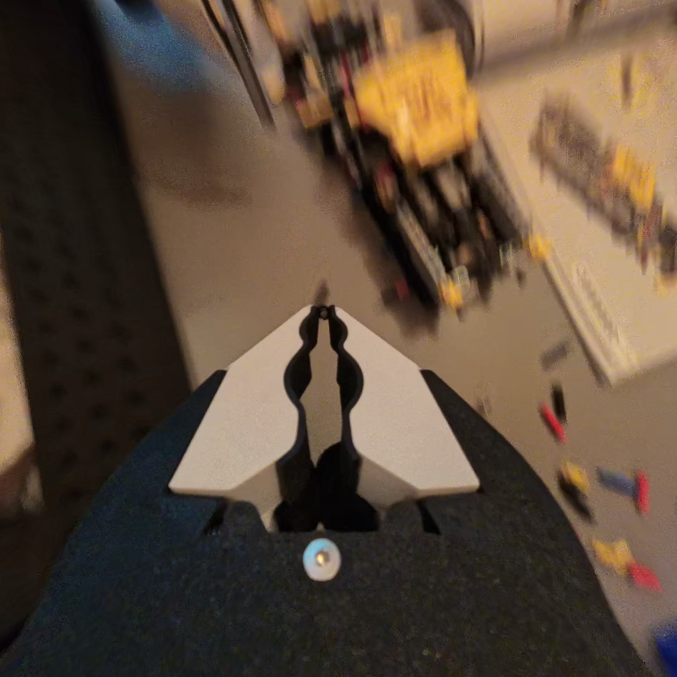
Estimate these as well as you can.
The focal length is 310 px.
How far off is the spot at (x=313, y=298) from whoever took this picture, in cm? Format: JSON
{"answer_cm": 23.5}

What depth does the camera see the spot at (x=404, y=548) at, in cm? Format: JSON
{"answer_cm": 5.1}

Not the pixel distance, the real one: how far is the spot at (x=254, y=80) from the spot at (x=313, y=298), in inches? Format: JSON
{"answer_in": 5.2}

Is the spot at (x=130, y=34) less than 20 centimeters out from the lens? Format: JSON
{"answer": false}

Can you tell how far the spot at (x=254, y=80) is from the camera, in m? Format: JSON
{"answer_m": 0.175}

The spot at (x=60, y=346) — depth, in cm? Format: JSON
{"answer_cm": 19.8}

